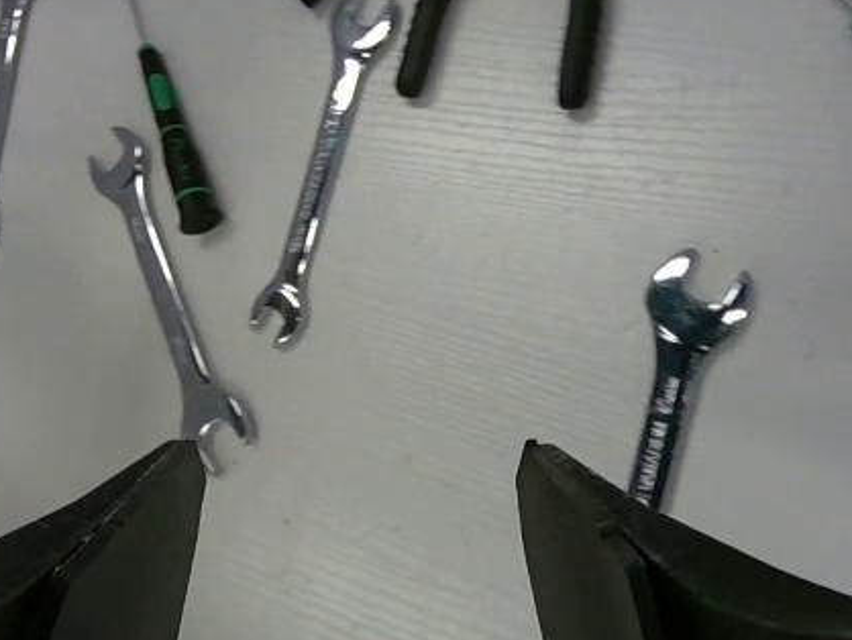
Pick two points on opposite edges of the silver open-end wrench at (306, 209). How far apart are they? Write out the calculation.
True size ≈ 12.1 cm
Edges: (275, 310), (364, 24)
Size in the image = √((364 - 275)² + (310 - 24)²) = 300 px
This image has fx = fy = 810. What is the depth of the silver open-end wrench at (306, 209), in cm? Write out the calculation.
Depth = focal length × true size / size in the image = 810 × 12.1 / 300 = 32.7 cm
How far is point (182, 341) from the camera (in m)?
0.35
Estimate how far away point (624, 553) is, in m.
0.09
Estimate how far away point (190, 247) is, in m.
0.36
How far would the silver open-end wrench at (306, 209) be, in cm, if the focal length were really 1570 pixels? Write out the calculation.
Depth = focal length × true size / size in the image = 1570 × 12.1 / 300 = 63.3 cm
